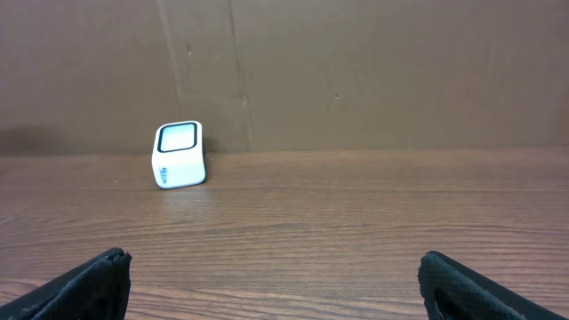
### I want to know how far the brown board at column 356, row 72 is from the surface at column 548, row 194.
about 35.8cm

### Find the distance between the brown board at column 356, row 72 and the camera.
about 55.6cm

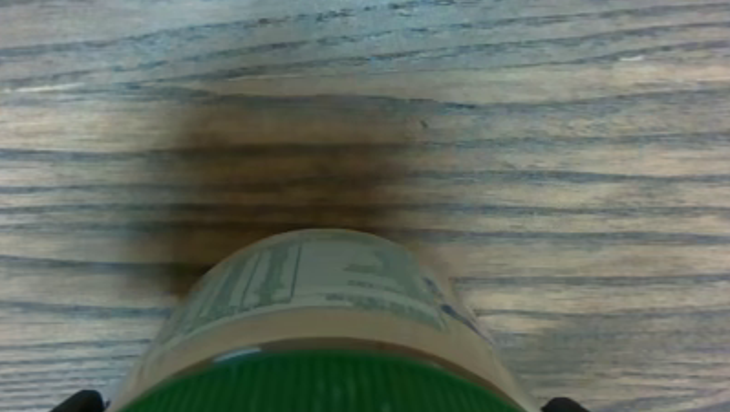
### I want to know how far the jar at column 300, row 293 is from the surface at column 472, row 193.
about 5.4cm

### Find the distance between the surface at column 317, row 259 and the camera.
about 9.5cm

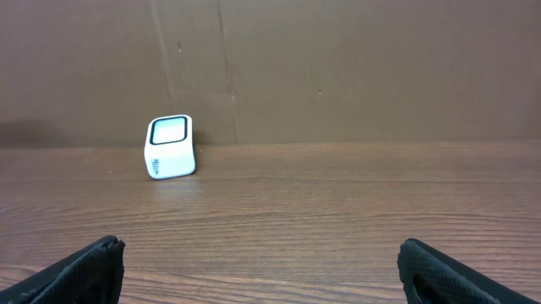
### I want to know how far the brown cardboard wall at column 339, row 68 is from the surface at column 172, row 103.
about 38.3cm

### Find the distance between the surface at column 341, row 207 and the camera.
about 40.9cm

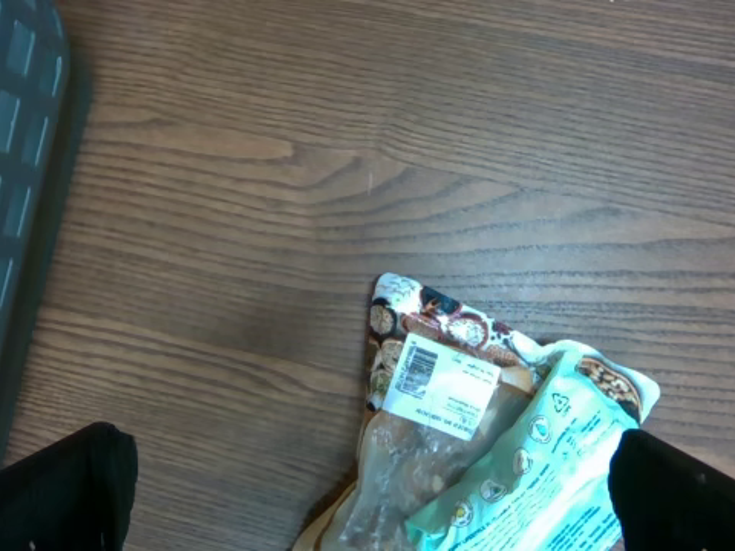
### I want to know how far the teal packet at column 547, row 458 is from the wooden table at column 409, row 138.
about 18.2cm

### Find the distance between the brown snack bag at column 427, row 320 and the camera.
about 25.2cm

